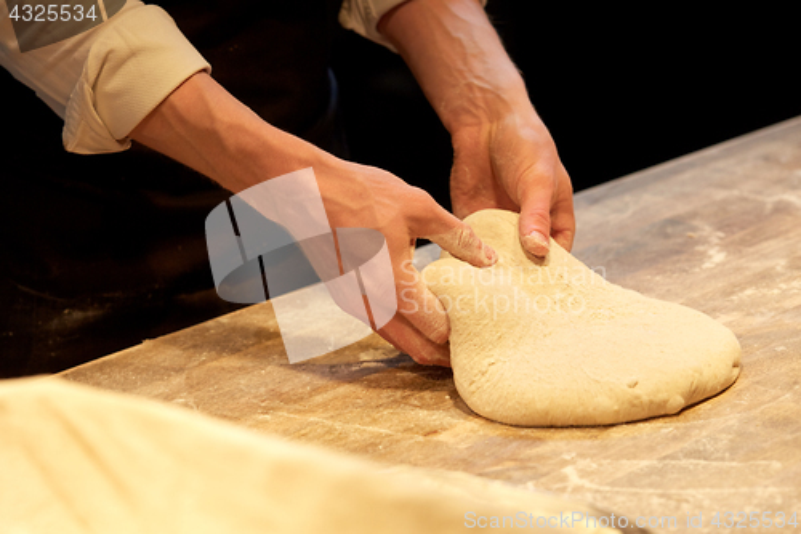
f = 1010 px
depth from camera for the dough
Use inches. about 33.9 in
